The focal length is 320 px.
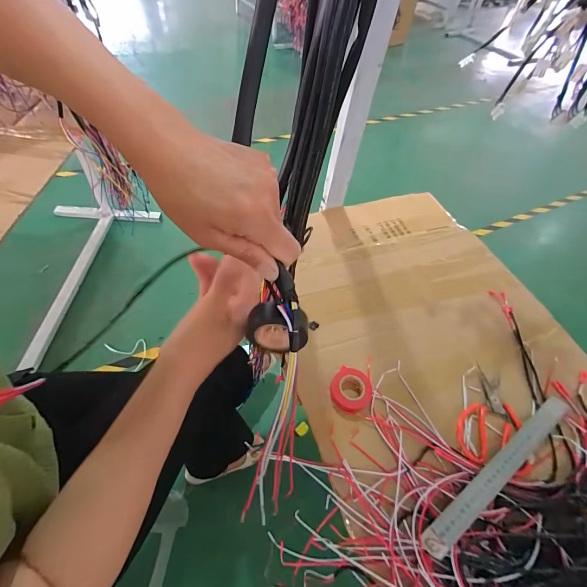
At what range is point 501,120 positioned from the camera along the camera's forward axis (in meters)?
2.206

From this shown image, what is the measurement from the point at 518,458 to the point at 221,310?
44.6 cm

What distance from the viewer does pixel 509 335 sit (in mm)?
562

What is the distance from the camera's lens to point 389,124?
7.211 ft

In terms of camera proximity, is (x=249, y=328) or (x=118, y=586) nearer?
(x=249, y=328)

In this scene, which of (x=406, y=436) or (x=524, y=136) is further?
(x=524, y=136)

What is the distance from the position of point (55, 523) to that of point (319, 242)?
55.7 centimetres

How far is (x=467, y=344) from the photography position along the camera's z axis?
1.798 ft

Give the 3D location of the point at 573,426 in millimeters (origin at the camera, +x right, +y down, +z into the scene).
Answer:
(405, 192, 484)

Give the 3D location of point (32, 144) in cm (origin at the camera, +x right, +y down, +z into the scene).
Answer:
(-64.8, -36.9, 77.1)

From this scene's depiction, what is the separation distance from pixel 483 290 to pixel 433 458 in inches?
12.97

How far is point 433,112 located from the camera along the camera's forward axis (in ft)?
7.500

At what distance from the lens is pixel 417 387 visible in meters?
0.509

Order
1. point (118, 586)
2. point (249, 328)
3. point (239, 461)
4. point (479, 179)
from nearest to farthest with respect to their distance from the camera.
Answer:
1. point (249, 328)
2. point (118, 586)
3. point (239, 461)
4. point (479, 179)

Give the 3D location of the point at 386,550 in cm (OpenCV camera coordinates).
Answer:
(10.4, 28.8, 37.2)

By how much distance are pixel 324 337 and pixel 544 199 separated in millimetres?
2064

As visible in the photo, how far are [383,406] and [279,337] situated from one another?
0.267m

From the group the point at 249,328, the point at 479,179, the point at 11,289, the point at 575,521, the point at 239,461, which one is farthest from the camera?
the point at 479,179

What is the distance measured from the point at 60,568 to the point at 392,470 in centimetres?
36.0

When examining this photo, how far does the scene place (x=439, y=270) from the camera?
0.641m

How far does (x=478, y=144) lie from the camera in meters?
2.155

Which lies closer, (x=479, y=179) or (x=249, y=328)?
(x=249, y=328)

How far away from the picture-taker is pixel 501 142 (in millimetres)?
2144
